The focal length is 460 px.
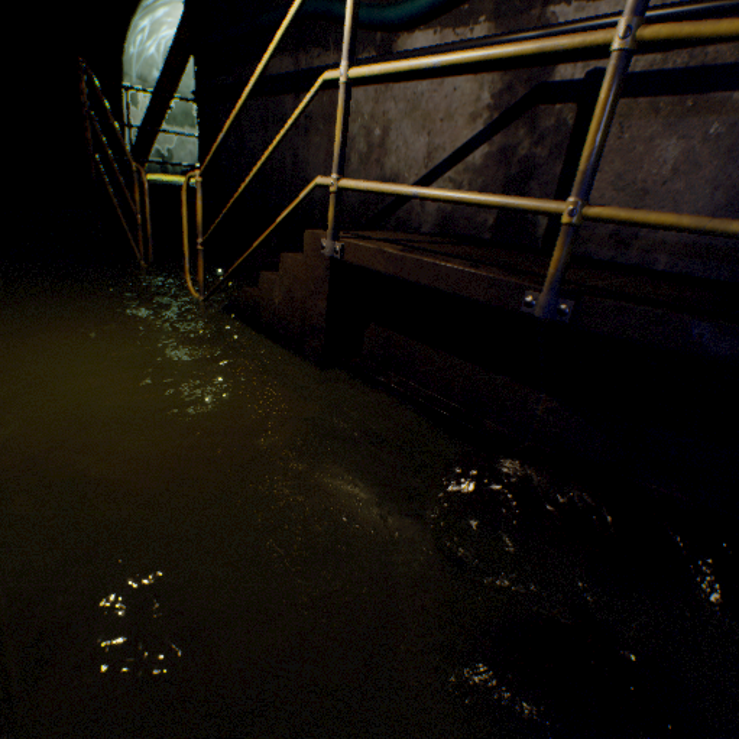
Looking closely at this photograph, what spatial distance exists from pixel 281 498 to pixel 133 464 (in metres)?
0.71

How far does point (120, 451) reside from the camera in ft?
6.90

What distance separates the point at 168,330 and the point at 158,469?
6.82 feet

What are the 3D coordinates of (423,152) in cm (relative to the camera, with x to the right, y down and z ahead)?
(40, -166, 377)

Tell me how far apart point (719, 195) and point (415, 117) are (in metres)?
2.16

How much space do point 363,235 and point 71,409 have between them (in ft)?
6.29

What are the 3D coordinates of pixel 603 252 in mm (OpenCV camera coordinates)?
(1366, -674, 2908)

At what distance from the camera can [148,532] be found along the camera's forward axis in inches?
64.8

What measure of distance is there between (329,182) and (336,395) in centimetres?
114

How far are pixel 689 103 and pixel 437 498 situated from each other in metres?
2.34

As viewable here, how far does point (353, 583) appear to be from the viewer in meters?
1.57

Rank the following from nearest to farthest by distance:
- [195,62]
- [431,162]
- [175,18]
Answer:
[431,162] < [195,62] < [175,18]

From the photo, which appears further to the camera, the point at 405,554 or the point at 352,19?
the point at 352,19

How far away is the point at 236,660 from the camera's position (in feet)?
4.07

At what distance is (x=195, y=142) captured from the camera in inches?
610

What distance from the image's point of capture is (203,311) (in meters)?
3.95

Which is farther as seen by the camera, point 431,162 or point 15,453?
point 431,162

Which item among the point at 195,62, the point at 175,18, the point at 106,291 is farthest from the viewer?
the point at 175,18

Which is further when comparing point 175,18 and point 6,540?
point 175,18

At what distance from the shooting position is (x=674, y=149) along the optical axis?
8.52 feet

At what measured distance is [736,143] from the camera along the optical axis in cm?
243

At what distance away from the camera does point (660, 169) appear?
265 centimetres

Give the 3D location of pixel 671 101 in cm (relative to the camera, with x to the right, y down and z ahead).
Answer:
(151, -133, 258)
